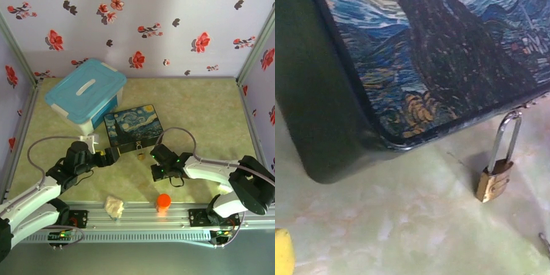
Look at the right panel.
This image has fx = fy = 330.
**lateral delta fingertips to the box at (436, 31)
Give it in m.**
0.010 meters to the left

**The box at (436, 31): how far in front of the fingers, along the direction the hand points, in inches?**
about 3.5 inches

